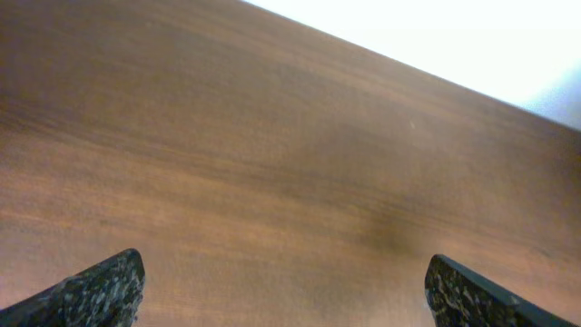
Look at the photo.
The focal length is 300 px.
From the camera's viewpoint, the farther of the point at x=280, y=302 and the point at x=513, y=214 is the point at x=513, y=214.
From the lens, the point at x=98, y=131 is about 38.7 centimetres away.
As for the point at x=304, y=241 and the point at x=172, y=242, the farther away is the point at x=304, y=241.
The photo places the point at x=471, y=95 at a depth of 74.3 centimetres.
